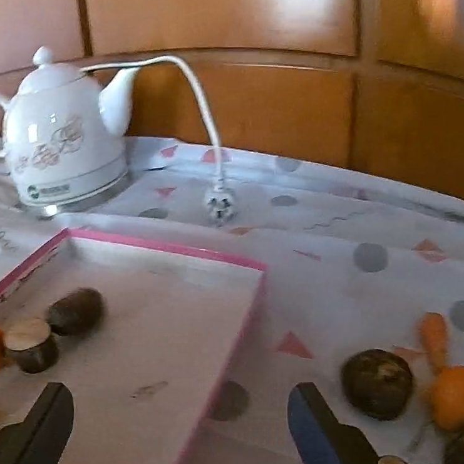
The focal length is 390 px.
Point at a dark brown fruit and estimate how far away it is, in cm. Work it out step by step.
Pixel: (78, 310)
Edges: (66, 295), (88, 331)
Span in pixels = √((88 − 66)² + (331 − 295)²) = 42 px
True span ≈ 3.0 cm
Distance = focal length × true span / span in pixels = 390 × 3.0 / 42 = 27.9 cm
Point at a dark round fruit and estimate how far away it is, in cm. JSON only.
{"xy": [377, 381], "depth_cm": 19.7}
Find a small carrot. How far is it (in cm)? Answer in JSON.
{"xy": [433, 330], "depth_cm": 23.4}
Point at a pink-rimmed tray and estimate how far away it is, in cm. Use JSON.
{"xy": [144, 378], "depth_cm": 23.5}
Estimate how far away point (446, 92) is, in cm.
31.1
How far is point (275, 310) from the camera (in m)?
0.276
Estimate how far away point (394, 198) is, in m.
0.388
